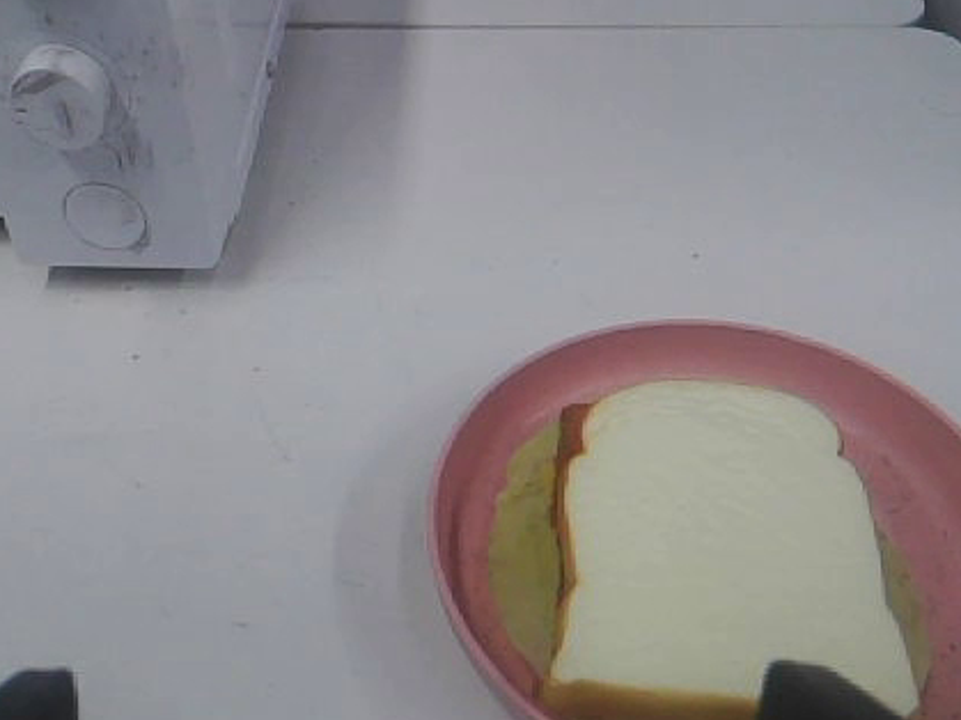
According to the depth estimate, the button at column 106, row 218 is 505 millimeters from the camera.
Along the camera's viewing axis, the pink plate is 422 millimeters out.
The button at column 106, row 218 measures 35 millimeters across.
